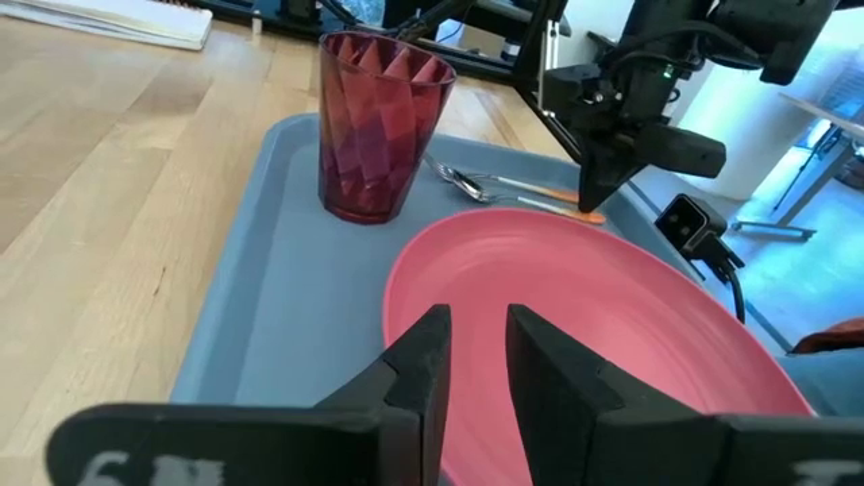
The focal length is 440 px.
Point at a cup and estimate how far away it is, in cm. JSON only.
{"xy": [388, 81], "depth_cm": 26.0}
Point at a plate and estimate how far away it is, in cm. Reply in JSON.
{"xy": [496, 257], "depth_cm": 33.2}
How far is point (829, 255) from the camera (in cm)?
284.1
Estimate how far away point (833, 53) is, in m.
2.58
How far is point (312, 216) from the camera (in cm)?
32.1
